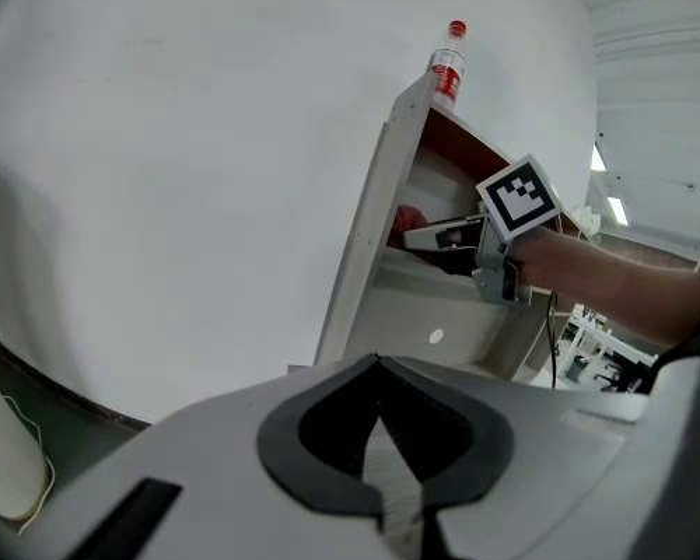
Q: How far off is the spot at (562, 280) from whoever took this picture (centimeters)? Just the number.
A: 16.5
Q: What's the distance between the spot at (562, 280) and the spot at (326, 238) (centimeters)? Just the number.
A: 37.0
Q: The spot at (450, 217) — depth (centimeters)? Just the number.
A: 43.4
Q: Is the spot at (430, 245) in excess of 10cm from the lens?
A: yes
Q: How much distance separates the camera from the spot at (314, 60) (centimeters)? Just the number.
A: 26.3
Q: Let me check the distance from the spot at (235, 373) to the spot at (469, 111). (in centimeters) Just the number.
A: 82.3
